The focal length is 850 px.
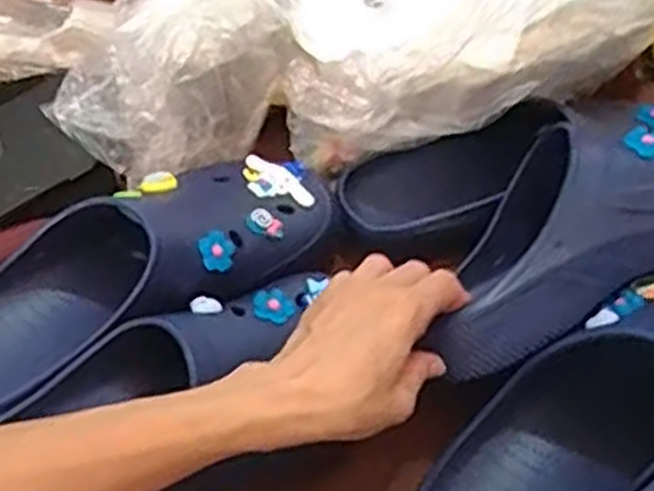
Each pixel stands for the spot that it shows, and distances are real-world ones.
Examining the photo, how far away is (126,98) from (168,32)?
57mm

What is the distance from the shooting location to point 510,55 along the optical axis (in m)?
0.565

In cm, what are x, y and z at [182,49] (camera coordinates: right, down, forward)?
(-9.5, -12.9, 54.9)

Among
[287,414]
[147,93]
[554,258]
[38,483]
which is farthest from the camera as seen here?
[147,93]

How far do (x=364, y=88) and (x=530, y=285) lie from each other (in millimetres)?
190

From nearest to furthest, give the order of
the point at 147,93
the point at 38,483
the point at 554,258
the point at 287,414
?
the point at 38,483 < the point at 287,414 < the point at 554,258 < the point at 147,93

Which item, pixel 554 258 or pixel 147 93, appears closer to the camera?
pixel 554 258

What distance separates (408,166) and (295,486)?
246 millimetres

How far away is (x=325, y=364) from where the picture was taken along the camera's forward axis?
0.420 metres

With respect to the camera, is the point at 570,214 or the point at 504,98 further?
the point at 504,98

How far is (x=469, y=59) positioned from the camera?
1.827 feet

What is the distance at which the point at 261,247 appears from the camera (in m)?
0.546

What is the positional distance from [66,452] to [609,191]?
332 mm

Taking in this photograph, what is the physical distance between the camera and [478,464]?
50.6 centimetres

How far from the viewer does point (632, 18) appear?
58.0 centimetres

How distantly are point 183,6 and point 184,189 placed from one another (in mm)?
122

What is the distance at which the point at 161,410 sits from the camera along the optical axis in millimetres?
388

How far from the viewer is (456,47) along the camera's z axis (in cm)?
54.7

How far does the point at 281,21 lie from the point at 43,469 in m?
0.352

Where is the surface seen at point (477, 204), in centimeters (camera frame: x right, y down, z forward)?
(10.5, -2.9, 60.2)

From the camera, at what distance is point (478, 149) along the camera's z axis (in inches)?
24.13

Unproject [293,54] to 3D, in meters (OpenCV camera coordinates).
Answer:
(-0.025, -0.140, 0.618)
